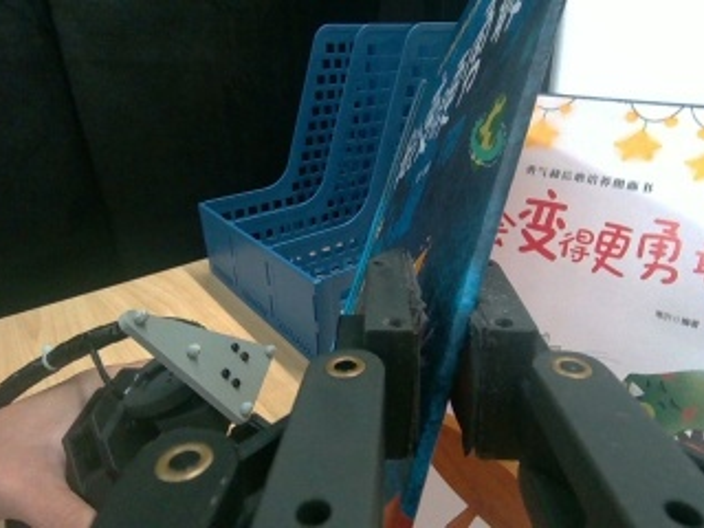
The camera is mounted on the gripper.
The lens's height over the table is 267mm.
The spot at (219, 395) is 119mm above the table.
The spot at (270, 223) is 78mm above the table.
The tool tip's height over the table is 212mm.
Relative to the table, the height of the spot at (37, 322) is 0mm.
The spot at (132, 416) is 104mm above the table.
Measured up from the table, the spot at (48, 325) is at 0mm.
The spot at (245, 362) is 118mm above the table.
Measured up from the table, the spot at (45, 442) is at 93mm.
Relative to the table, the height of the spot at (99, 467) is 88mm.
